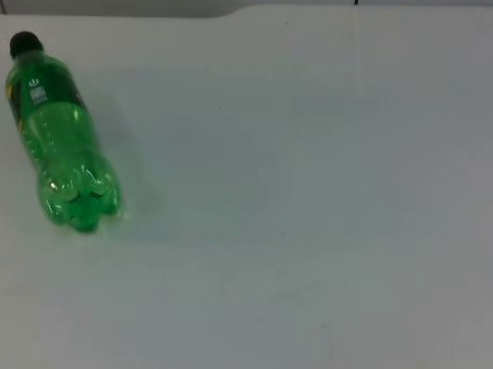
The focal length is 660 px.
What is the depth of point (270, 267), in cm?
50.2
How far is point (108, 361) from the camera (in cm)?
45.4
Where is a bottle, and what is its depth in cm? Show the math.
Pixel: (78, 185)
Endpoints: (23, 142), (91, 120)
Span in the image = sqrt((91 - 23)^2 + (142 - 120)^2) = 71 px
Actual span ≈ 5.8 cm
Depth = focal length * actual span / span in the image = 660 * 5.8 / 71 = 53.9 cm
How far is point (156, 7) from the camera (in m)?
0.761
